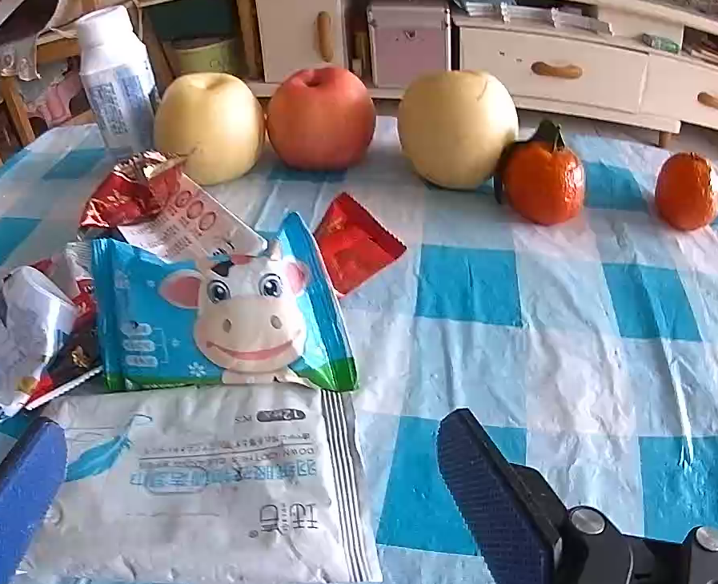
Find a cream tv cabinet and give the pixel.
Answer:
(578, 66)

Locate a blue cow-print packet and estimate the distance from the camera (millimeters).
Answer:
(225, 313), 183 millimeters

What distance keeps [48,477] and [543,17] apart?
1.430 m

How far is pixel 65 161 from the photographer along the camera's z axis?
0.388m

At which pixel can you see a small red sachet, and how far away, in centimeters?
[354, 241], 24.9 centimeters

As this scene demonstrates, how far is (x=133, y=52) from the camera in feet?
0.936

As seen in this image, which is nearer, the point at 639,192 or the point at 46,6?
the point at 639,192

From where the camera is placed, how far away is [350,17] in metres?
1.214

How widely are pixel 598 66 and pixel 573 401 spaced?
4.175 feet

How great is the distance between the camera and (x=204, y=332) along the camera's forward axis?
7.35 inches

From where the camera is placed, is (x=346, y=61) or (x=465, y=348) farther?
(x=346, y=61)

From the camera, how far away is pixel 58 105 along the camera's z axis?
1486mm

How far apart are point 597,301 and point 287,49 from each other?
4.138ft

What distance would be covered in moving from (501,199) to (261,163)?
0.176 meters

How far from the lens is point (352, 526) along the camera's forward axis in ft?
0.523

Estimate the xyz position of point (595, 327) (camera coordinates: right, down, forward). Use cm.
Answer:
(12.5, 1.8, 23.4)

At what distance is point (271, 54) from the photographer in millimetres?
1277

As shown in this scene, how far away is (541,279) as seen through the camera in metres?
0.260

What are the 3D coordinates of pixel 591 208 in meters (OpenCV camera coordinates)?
(0.161, -0.054, 0.305)

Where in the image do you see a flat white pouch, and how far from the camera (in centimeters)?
(210,482), 16.5 centimeters

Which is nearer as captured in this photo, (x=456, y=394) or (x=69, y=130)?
(x=456, y=394)
